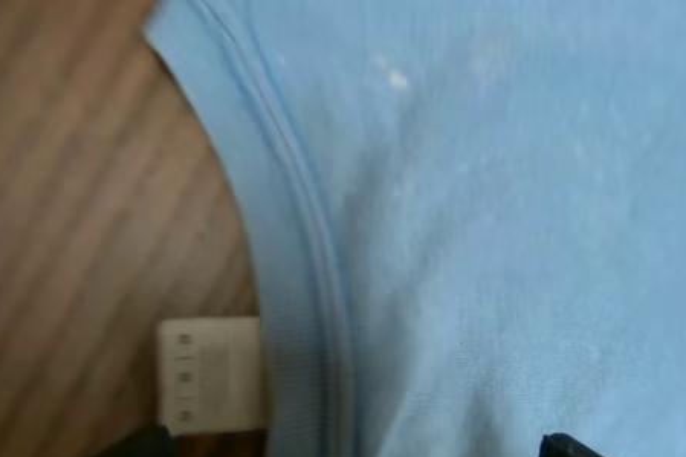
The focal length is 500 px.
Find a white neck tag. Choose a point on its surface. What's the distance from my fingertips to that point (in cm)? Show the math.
Where the fingertips would meet: pixel (354, 452), depth ≈ 9.5 cm
White neck tag: pixel (213, 375), depth ≈ 12.1 cm
Ahead = object depth − fingertip depth = 12.1 − 9.5 = 2.6 cm
Right of the fingertips ≈ -3.5 cm
Down from the fingertips ≈ -1.0 cm
Total distance = √(ahead² + right² + down²) = √(2.6² + (-3.5)² + (-1.0)²) = 4.5 cm
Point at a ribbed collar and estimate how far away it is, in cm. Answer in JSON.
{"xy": [304, 275], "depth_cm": 12.8}
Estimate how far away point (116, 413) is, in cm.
11.5
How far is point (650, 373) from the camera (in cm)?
14.8
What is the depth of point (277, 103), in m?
0.13
